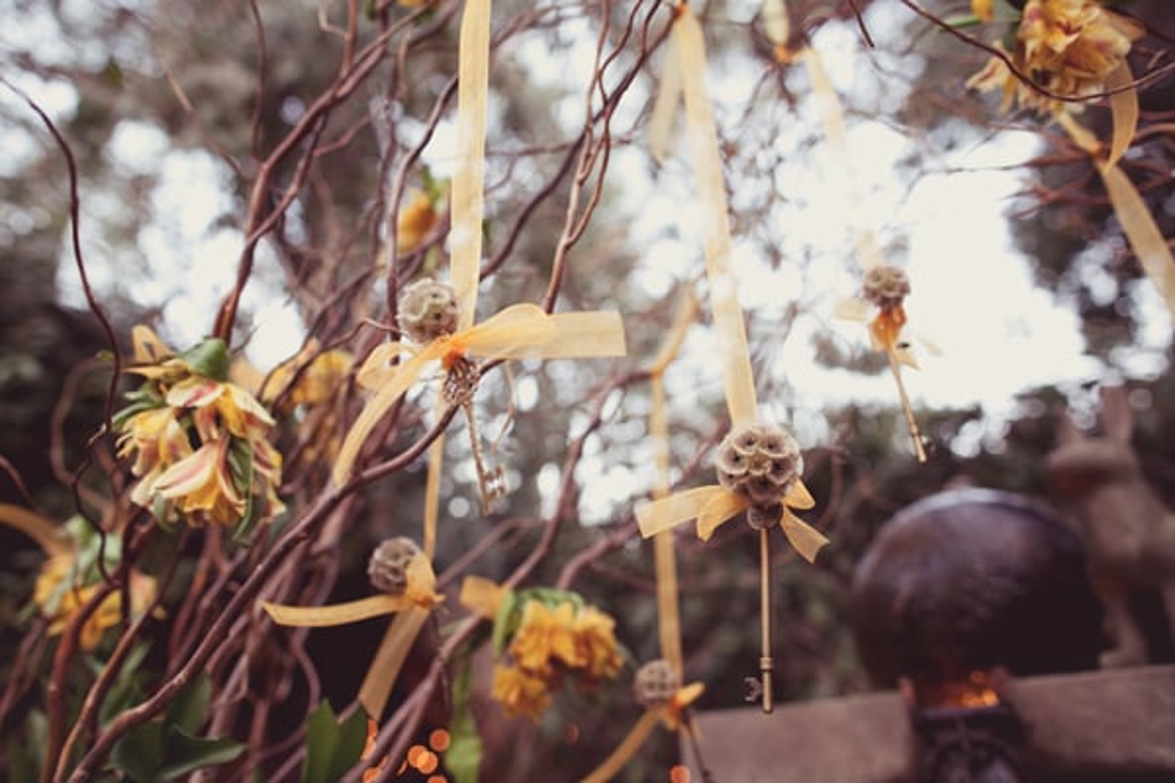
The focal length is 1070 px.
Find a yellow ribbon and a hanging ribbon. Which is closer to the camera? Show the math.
Yellow ribbon: at (664, 484), depth ≈ 64.4 cm
Hanging ribbon: at (478, 343), depth ≈ 38.4 cm
Compare the depths: 38.4 < 64.4
Answer: hanging ribbon
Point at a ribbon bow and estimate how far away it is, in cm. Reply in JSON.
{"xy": [367, 609], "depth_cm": 47.7}
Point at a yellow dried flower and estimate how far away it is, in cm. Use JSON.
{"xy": [198, 437], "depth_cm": 44.3}
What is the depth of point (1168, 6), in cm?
83.8
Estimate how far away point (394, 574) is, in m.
0.484
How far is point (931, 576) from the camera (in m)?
0.736
